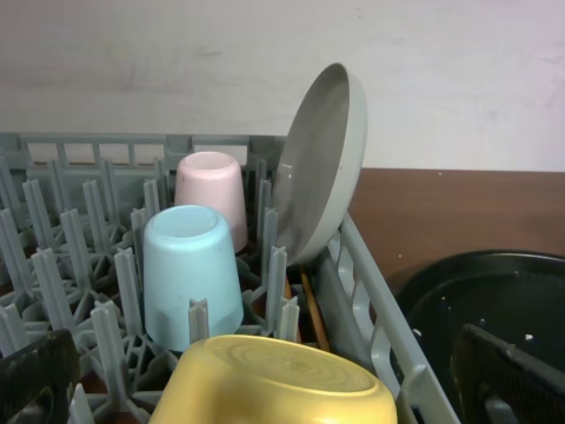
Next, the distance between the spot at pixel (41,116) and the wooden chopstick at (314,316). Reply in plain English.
~519 millimetres

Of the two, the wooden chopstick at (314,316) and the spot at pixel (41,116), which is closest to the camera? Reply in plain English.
That's the wooden chopstick at (314,316).

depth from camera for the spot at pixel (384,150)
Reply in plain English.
About 646 millimetres.

